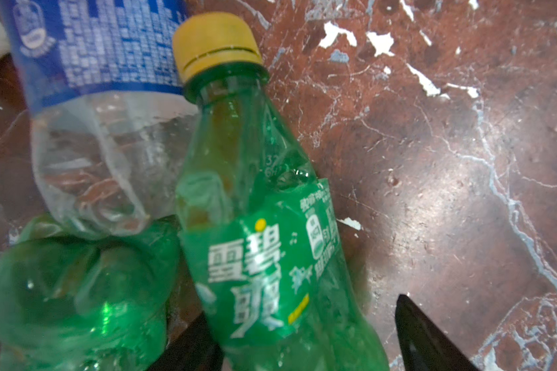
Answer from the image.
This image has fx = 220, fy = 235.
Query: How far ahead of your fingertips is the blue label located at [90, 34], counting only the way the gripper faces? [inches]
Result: Close to 1.0 inches.
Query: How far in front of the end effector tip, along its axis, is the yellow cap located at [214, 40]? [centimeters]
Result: Close to 1.8 centimeters.
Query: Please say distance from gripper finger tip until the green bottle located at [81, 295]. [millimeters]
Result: Something like 86 millimeters.
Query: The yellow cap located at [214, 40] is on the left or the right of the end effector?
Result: My answer: left.
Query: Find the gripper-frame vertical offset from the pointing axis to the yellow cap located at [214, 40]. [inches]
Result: It's 3.7 inches up.
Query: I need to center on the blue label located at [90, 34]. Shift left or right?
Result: Left, that's it.
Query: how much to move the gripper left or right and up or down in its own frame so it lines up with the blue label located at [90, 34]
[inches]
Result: Shift 2.8 inches left and 3.7 inches up.
